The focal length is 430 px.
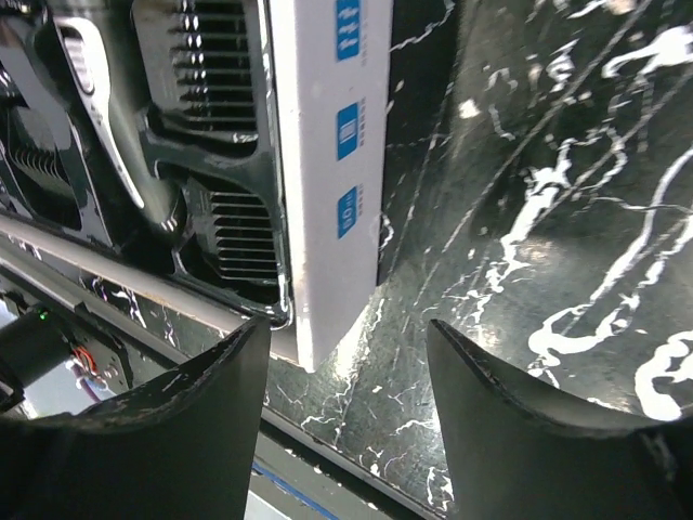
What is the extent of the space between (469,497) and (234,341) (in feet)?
0.223

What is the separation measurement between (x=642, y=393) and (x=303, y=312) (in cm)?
13.9

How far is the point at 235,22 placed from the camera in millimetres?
117

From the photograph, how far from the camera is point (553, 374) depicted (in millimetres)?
184

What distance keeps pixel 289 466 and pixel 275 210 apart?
0.298 meters

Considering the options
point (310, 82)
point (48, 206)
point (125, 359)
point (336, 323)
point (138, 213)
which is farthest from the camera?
point (125, 359)

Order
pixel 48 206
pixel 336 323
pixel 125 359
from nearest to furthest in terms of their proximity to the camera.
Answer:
pixel 336 323, pixel 48 206, pixel 125 359

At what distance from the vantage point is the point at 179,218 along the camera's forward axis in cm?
18.8

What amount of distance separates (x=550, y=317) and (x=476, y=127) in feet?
0.269

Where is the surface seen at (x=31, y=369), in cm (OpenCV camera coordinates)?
(-31.3, 10.3, 41.1)

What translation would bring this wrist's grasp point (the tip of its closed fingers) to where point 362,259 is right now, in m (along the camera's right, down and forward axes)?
(0.007, -0.022, 0.029)

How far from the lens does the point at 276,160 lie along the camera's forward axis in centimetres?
12.3

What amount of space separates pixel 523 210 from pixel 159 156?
13.5 cm

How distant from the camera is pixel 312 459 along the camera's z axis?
339 mm

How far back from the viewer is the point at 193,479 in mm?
74

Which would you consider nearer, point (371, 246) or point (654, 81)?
point (654, 81)

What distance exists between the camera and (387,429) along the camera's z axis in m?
0.266

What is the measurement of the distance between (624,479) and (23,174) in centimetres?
27.5

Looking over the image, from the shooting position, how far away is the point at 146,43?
0.445 feet

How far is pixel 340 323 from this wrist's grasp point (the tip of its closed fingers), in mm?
27

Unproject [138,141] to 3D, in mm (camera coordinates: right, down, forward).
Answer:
(-84, -49, 166)

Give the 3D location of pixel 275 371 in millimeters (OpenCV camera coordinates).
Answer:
(-52, 74, 295)

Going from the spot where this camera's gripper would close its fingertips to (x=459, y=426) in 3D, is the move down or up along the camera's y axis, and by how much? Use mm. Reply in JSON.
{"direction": "down", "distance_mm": 18}

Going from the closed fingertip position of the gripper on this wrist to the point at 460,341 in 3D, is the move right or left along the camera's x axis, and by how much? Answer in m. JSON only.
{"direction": "right", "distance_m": 0.031}

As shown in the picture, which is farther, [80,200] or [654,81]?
[80,200]

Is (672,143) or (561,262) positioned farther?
(561,262)

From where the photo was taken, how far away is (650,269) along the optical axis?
14.2 cm
